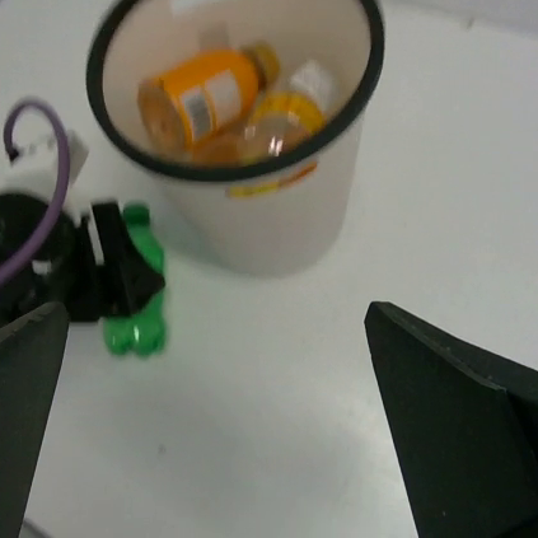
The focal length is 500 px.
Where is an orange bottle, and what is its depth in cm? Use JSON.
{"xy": [187, 104], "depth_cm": 36.6}
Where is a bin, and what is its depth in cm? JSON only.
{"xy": [270, 216], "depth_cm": 35.6}
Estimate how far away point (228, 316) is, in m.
0.502
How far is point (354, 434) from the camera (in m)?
0.438
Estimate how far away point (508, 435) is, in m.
0.076
